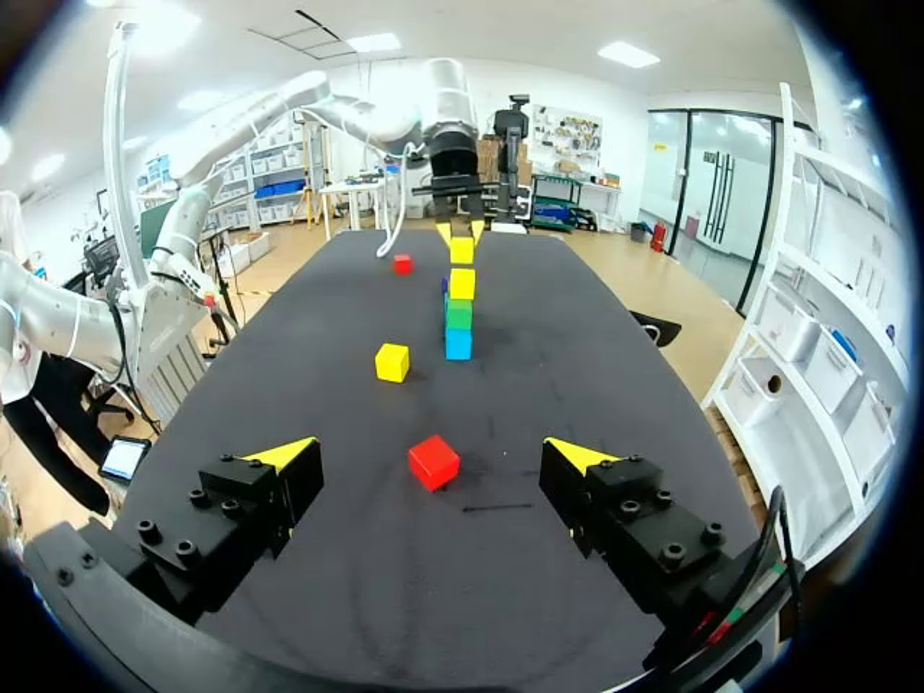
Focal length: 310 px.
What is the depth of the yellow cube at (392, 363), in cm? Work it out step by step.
Physical size ≈ 4.3 cm
Edges: (392, 344), (392, 381)
Size in pixels = 381 - 344 = 37 px
Depth = focal length × physical size / size in pixels = 310 × 4.3 / 37 = 36.0 cm
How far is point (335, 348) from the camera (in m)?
0.394
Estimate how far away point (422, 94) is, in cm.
39.6
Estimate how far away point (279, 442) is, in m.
0.262
